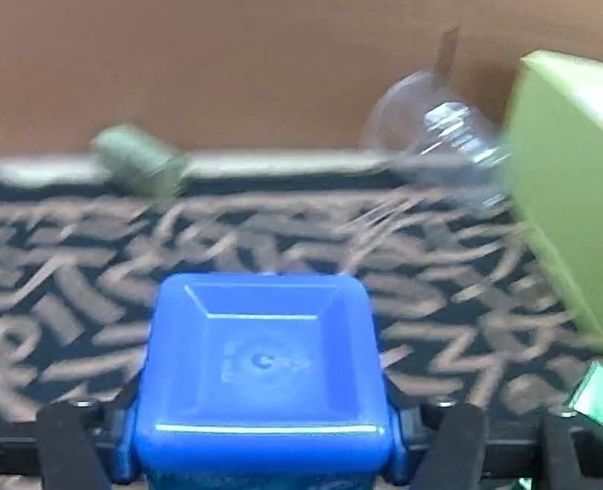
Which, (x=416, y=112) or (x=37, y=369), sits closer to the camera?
(x=37, y=369)

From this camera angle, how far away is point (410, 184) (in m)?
0.34

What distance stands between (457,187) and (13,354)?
0.26m

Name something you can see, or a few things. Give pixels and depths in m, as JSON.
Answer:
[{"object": "blue cube box", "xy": [260, 355], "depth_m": 0.114}]

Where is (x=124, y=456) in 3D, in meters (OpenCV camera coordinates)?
(-0.033, 0.041, 0.097)

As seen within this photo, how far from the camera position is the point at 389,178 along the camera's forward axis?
34.5 cm

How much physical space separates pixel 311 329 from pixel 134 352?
120 millimetres

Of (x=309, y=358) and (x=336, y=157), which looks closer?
(x=309, y=358)

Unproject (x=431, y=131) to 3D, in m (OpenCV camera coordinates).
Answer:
(0.078, -0.067, 0.320)

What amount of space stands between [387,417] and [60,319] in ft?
0.55

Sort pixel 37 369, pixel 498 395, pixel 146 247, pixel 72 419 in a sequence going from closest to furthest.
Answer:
1. pixel 72 419
2. pixel 37 369
3. pixel 498 395
4. pixel 146 247

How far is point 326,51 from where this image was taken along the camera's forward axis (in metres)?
0.32

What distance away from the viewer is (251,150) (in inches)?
13.71

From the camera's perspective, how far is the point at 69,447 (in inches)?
3.17

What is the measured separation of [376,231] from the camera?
0.985 ft

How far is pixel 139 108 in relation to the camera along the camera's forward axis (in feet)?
1.02

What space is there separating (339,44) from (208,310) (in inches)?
9.33

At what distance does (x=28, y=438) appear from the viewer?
0.280 ft
